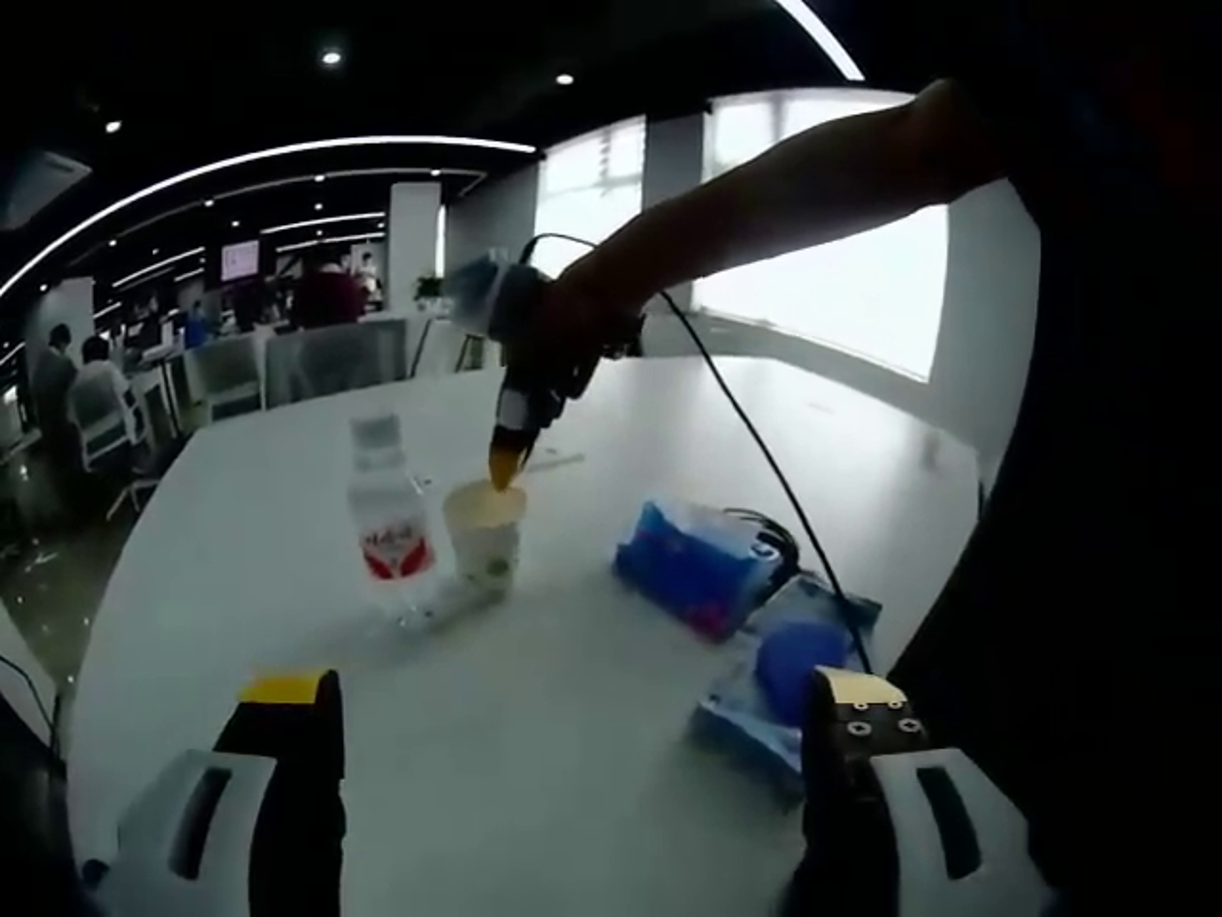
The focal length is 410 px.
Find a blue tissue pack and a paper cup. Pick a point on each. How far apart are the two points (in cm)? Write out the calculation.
Blue tissue pack: at (694, 558), depth ≈ 34.8 cm
Paper cup: at (485, 514), depth ≈ 32.0 cm
Difference in the image plane ≈ 18.1 cm
Depth difference = 34.8 - 32.0 = 2.8 cm
Distance = √(difference in the image plane² + depth difference²) = √(18.1² + 2.8²) = 18.3 cm
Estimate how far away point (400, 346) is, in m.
1.02
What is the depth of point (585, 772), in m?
0.21
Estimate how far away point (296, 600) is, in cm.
30.3
